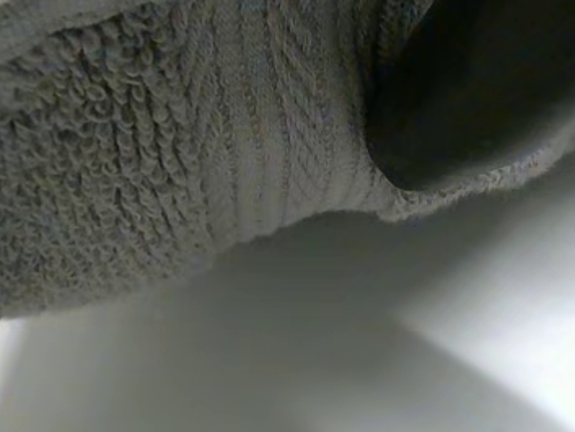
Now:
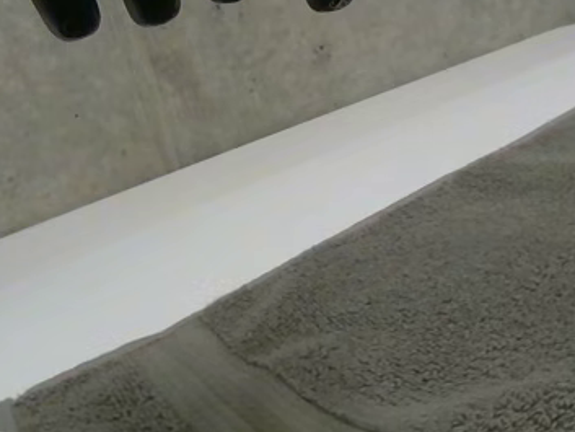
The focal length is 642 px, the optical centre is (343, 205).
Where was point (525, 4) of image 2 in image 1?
out of view
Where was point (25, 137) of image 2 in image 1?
out of view
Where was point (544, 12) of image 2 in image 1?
out of view
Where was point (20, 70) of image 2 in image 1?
out of view
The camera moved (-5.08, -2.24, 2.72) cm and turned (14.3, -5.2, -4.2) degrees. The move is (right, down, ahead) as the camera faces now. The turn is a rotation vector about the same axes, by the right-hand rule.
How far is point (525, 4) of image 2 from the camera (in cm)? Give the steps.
In image 1: out of view, so can't triangulate
Estimated depth ≈ 94.0 cm
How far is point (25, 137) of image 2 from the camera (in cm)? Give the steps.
In image 1: out of view, so can't triangulate
Estimated depth ≈ 61.5 cm
